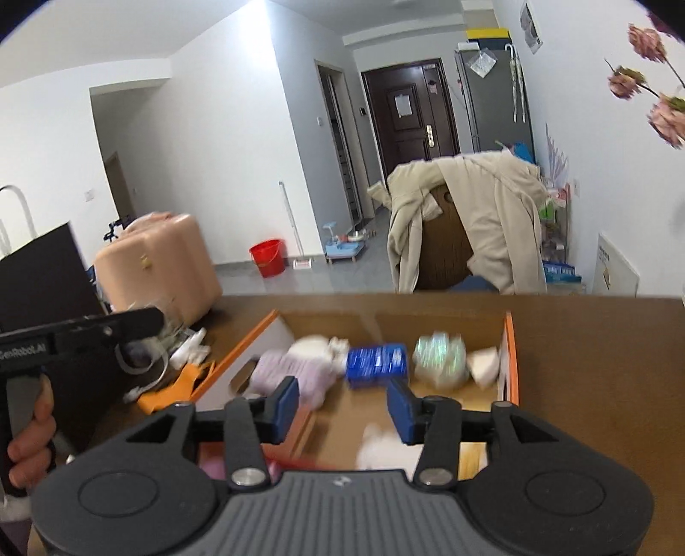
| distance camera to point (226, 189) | 294 centimeters |
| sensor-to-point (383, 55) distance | 341 centimeters |
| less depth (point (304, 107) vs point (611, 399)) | point (611, 399) |
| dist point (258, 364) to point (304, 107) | 290 centimeters |
